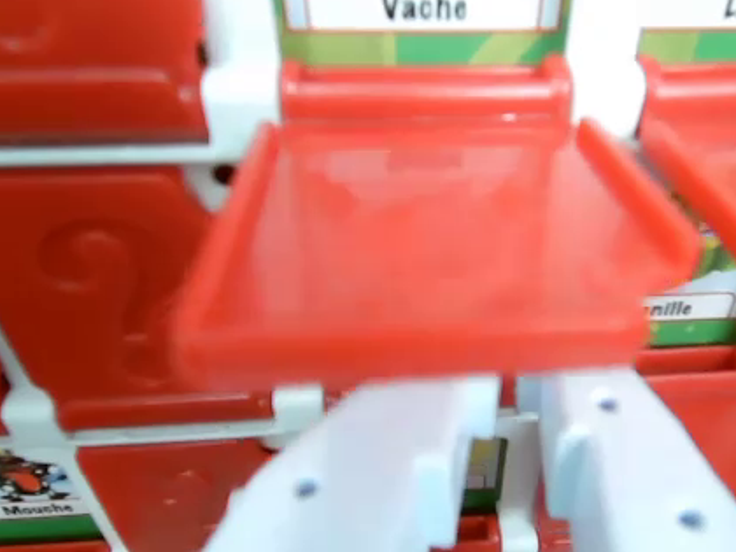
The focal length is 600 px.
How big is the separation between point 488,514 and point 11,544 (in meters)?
0.083

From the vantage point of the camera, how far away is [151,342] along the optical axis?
7.2 cm

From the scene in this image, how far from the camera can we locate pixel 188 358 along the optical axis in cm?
2.9

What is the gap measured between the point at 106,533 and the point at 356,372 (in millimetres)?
92

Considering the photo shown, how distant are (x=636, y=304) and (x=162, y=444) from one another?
71 mm

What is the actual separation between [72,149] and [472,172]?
0.118 ft

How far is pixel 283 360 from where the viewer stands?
0.029m

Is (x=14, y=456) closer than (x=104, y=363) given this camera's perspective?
No

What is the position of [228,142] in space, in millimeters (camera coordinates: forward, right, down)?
(55, -12, -12)

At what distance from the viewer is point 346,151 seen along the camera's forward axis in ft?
0.156

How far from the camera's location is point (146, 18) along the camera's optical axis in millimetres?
50

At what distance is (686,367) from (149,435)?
0.238 feet

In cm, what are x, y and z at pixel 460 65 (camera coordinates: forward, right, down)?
(5.7, 0.9, -2.0)

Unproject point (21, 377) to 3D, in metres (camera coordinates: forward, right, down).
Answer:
(0.079, -0.041, 0.012)

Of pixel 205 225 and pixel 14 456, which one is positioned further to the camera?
pixel 14 456

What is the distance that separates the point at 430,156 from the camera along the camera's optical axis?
0.153 feet

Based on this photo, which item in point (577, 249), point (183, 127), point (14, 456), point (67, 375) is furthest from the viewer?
point (14, 456)

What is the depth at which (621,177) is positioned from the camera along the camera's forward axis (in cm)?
4.1

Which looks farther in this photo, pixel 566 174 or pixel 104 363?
pixel 104 363

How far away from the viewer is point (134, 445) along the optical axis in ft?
0.276

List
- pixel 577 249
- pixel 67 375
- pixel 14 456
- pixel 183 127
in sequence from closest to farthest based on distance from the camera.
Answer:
1. pixel 577 249
2. pixel 183 127
3. pixel 67 375
4. pixel 14 456

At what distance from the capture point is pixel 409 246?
3.5 centimetres

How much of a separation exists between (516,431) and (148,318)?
0.174ft
